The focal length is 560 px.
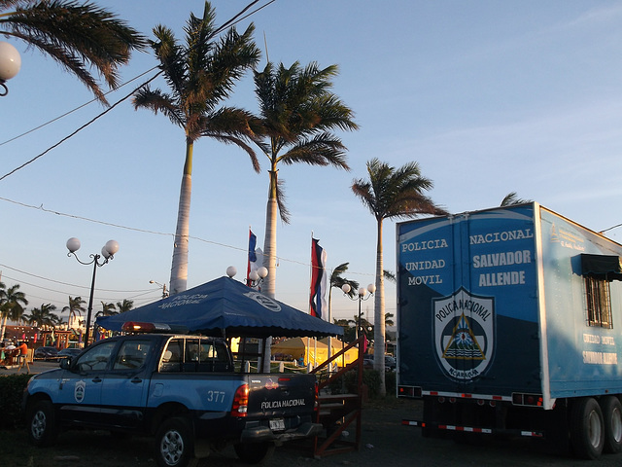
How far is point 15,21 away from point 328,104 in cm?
979

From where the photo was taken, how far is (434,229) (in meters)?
9.86

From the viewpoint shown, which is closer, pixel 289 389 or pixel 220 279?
pixel 289 389

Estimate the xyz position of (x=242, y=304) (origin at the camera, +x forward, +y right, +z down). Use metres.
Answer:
(10.49, -1.28, 1.32)

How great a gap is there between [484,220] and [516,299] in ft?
4.67

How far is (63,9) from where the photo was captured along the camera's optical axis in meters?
10.9

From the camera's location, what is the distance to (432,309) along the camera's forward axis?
959 cm

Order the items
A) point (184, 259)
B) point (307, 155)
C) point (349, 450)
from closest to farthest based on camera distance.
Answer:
point (349, 450) → point (184, 259) → point (307, 155)

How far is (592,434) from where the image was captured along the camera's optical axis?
9242 mm

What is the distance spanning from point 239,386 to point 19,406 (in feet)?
17.6

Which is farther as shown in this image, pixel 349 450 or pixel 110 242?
pixel 110 242

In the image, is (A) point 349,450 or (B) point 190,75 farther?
(B) point 190,75

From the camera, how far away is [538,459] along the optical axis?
9.30m

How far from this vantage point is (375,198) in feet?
72.4

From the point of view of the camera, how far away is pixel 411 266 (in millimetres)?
10039

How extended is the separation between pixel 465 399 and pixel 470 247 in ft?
8.05

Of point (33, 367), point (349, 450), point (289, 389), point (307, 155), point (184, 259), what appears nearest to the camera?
point (289, 389)

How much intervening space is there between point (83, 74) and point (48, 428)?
7.51 meters

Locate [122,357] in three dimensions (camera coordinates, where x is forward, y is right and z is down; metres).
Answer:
(8.20, -2.75, 1.81)

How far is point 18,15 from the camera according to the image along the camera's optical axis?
10.8 m

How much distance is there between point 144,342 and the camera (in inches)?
317

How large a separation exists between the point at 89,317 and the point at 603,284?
14.1m

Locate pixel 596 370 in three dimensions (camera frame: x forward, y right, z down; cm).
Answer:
(970, 494, 236)
